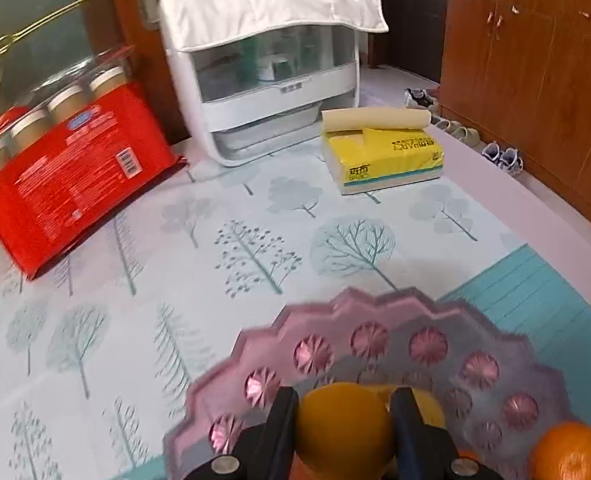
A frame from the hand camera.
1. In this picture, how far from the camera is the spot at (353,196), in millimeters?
roughly 436 mm
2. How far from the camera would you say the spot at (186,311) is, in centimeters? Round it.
roughly 35 cm
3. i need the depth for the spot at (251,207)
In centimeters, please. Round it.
roughly 45 cm
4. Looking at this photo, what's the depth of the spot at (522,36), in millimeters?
roughly 1306 mm
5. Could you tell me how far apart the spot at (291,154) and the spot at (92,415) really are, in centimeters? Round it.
roughly 42 cm
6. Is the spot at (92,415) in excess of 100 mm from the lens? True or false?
true
